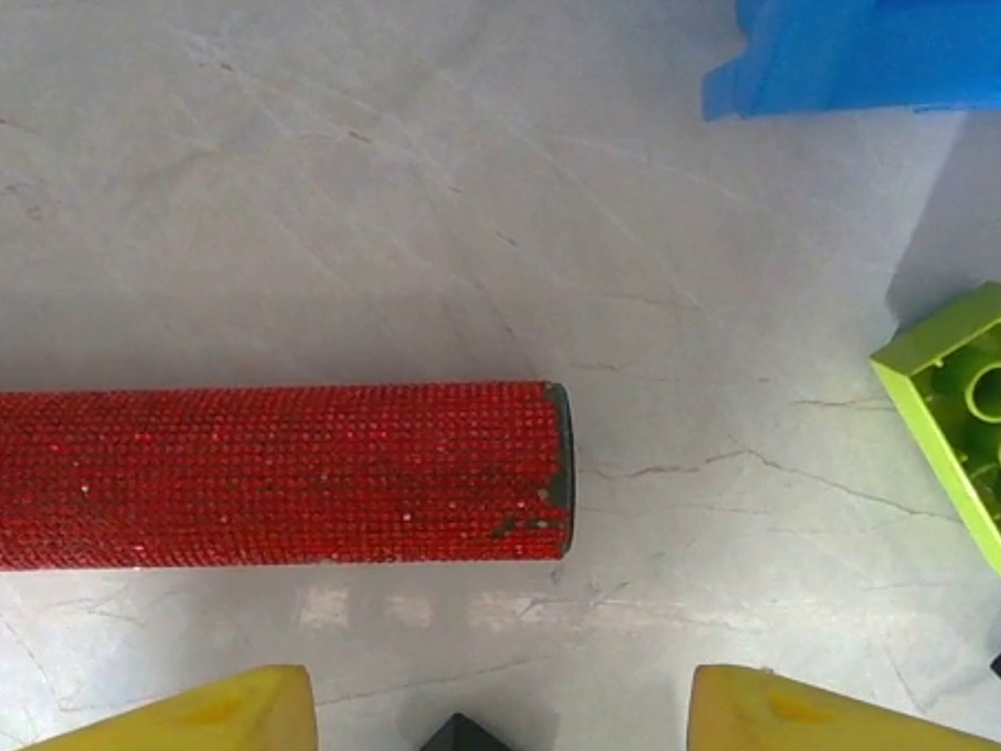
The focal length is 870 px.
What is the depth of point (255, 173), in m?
0.193
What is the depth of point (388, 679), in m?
0.222
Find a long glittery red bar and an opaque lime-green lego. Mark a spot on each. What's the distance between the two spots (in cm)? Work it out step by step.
Long glittery red bar: at (401, 470), depth ≈ 17.3 cm
Opaque lime-green lego: at (986, 386), depth ≈ 18.8 cm
Difference in the image plane ≈ 12.6 cm
Depth difference = 18.8 - 17.3 = 1.5 cm
Distance = sqrt(difference in the image plane^2 + depth difference^2) = sqrt(12.6^2 + 1.5^2) = 12.7 cm
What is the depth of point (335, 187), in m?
0.194
